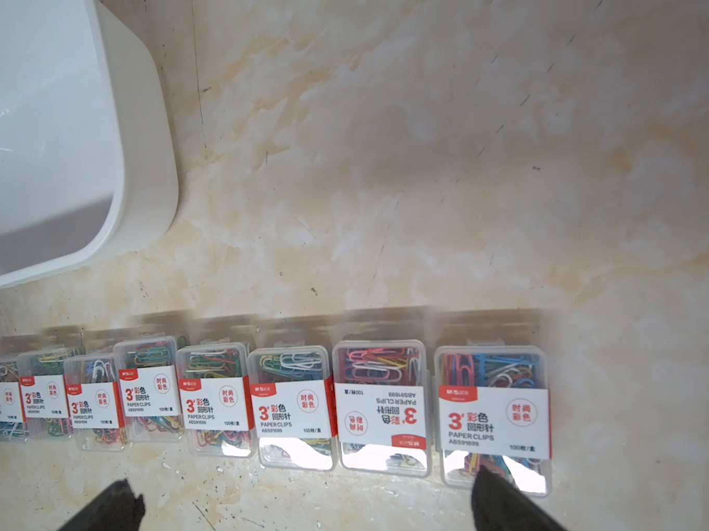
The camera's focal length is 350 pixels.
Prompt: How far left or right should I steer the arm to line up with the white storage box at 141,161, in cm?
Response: left: 9.9

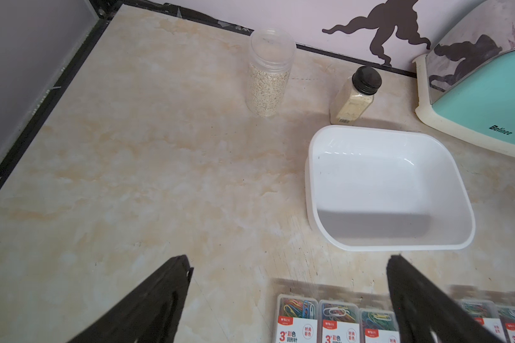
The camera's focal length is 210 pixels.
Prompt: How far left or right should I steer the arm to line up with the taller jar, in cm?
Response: left: 1.8

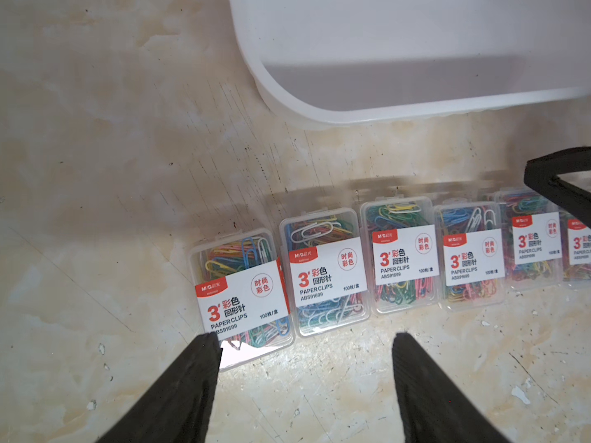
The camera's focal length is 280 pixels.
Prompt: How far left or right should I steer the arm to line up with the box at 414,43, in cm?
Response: right: 8.6

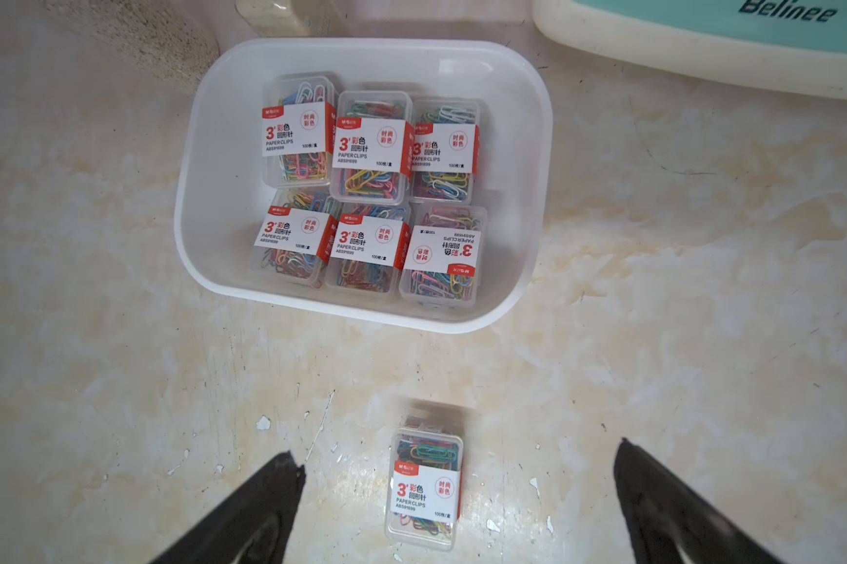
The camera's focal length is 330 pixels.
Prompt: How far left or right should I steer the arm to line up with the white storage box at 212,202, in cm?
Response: left: 18.9

